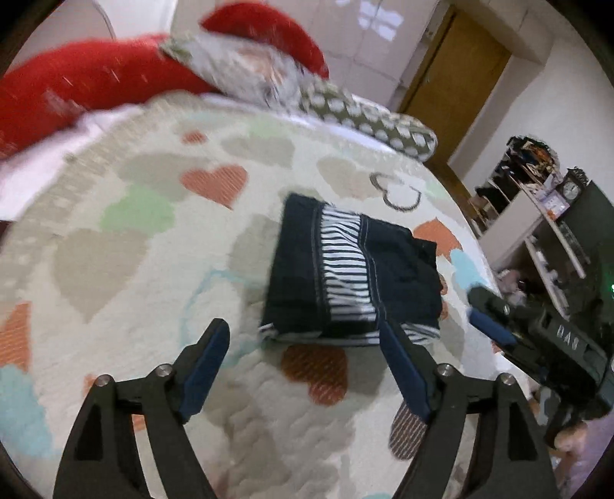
### I'd like the distance from the camera to the folded pants at (353, 268). Use cm.
18.5 centimeters

### How much is the distance from the spot at (231, 134) to the bed quilt at (115, 249), in cm?
28.4 centimeters

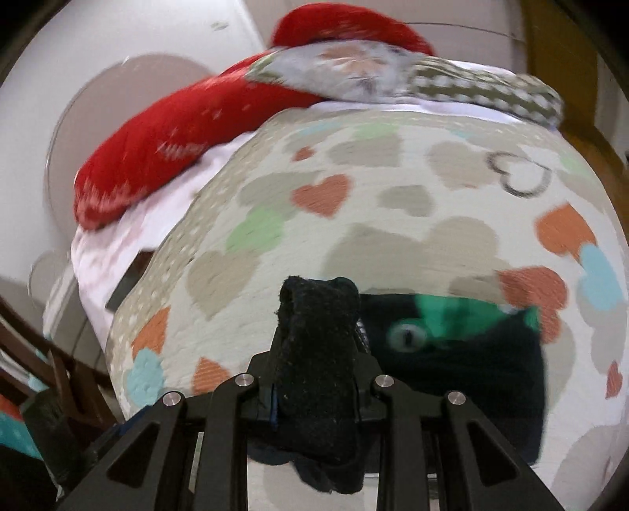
### I'd like the distance from the camera to the heart-patterned quilt at (393, 219). Use cm.
27.1 centimeters

### How much is the distance from the heart-patterned quilt at (393, 219) to the spot at (131, 206), in cm?
81.2 centimeters

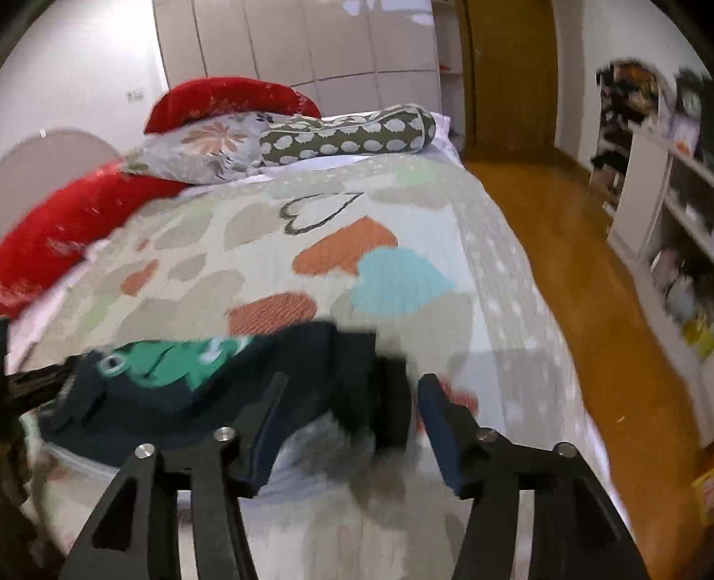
### I'd like the distance from the camera to the spot at (244, 181). Use cm.
61.2 centimeters

### How much is the distance from the wood floor at (566, 263) to the floral pillow at (205, 148), in cm?
142.9 centimeters

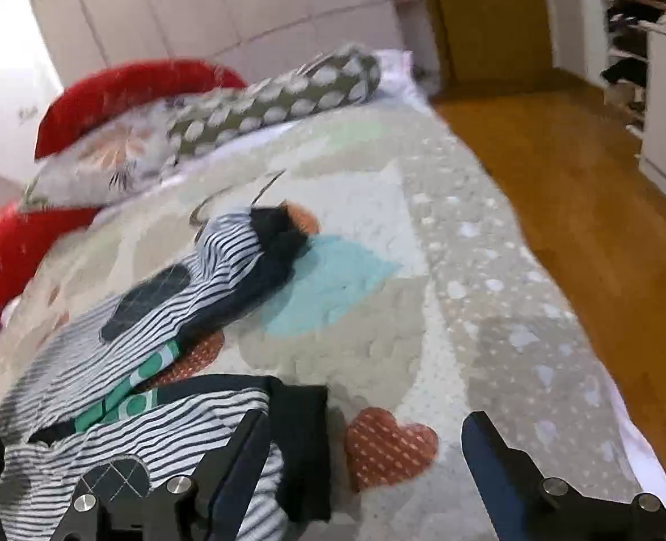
### I'd like the distance from the camera to the spot at (225, 384). Use cm.
18.0 centimeters

### How much is the distance from the spot at (140, 276) to the pants at (154, 330), in cm?
15.4 centimeters

